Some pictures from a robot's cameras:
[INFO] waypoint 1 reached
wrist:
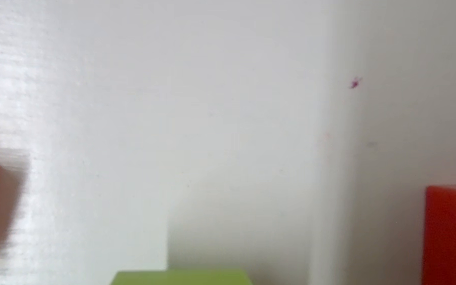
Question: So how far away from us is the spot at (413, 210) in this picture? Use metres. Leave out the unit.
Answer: 0.107

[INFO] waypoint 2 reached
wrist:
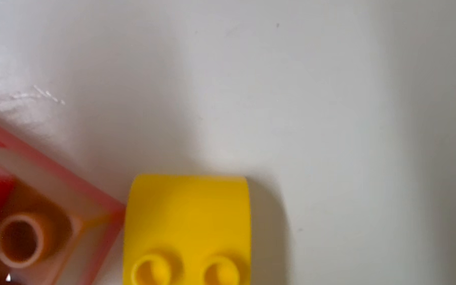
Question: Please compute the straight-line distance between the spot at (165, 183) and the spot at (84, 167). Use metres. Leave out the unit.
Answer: 0.027

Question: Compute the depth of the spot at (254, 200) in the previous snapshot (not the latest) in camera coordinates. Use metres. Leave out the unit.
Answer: 0.099

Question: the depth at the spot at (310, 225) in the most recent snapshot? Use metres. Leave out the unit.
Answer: 0.099

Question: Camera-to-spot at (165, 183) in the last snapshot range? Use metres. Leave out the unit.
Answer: 0.086

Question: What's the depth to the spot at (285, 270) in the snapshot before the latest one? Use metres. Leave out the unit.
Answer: 0.100

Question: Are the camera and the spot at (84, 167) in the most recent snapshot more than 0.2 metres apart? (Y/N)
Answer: N

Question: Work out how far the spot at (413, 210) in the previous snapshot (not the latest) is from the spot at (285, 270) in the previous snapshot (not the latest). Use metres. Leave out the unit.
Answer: 0.040

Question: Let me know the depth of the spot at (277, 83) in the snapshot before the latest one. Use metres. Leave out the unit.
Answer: 0.100

